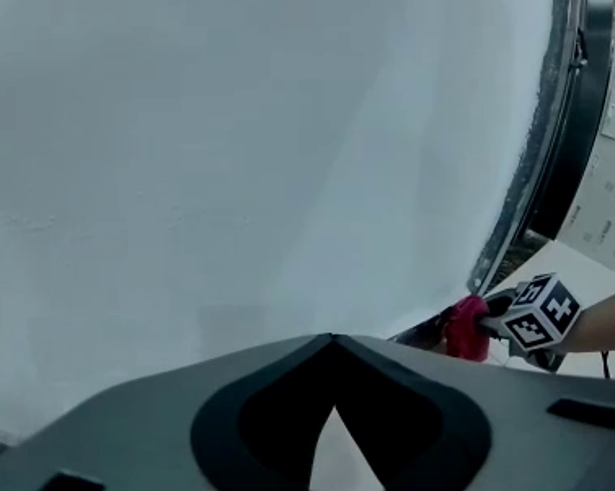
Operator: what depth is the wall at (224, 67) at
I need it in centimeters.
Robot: 10.2 centimeters
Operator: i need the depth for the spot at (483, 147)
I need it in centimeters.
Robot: 24.0 centimeters
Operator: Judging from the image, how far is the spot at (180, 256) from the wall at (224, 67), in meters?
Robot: 0.110 meters
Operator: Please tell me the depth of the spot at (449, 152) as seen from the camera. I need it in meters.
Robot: 0.213 meters
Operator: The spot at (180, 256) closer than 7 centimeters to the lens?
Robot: No
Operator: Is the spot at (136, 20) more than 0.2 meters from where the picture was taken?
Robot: No
